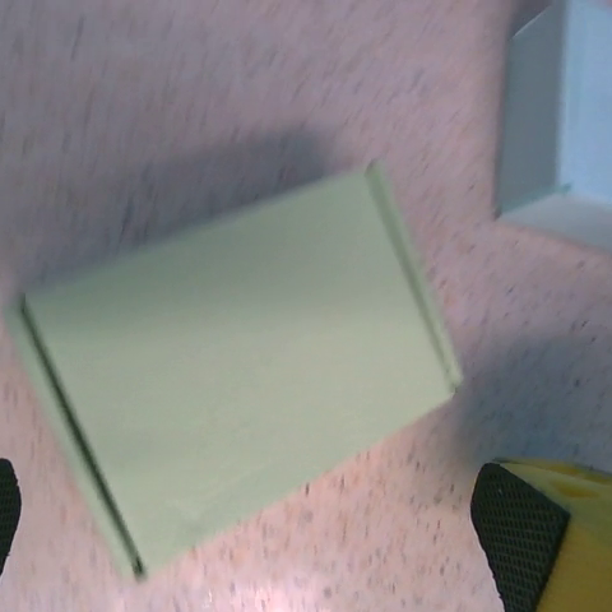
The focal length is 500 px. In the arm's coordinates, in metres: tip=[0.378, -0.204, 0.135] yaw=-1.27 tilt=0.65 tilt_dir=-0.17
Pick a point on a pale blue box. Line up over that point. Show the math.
Pale blue box: at (573, 172)
Where the gripper would land: (170, 427)
Gap right in the image ≈ 0.187 m
Gap up in the image ≈ 0.111 m
Image right, in the arm's axes = (cos(yaw), sin(yaw)) = (cos(-1.27), sin(-1.27)) = (0.296, -0.955)
Image up, in the arm's axes = (-sin(yaw), cos(yaw)) = (0.955, 0.296)
Move = gap right × image right + gap up × image up = 0.187 × (0.296, -0.955) + 0.111 × (0.955, 0.296) = (0.161, -0.146) m
Goal = tip + move = (0.378, -0.204) + (0.161, -0.146) = (0.539, -0.350) m
Length of the move = √(0.161² + (-0.146)²) = 0.217 m
Lined up to begin with (within 0.02 m)? 0.217 ≥ 0.02, so no
